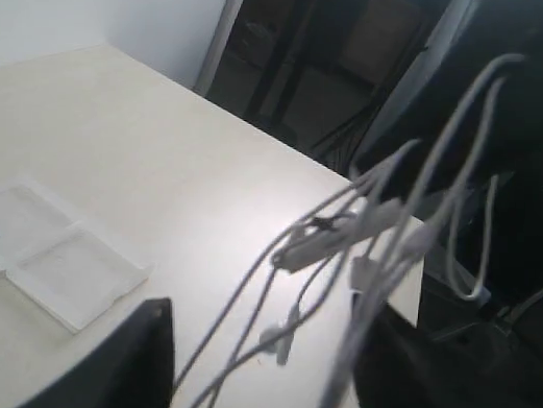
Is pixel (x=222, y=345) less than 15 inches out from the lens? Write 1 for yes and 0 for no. 0
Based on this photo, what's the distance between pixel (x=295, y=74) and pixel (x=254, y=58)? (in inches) Around 32.7 inches, point to point.
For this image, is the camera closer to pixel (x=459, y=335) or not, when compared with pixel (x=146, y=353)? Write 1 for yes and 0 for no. 0
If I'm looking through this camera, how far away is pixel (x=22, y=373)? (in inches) 15.5 inches or so.
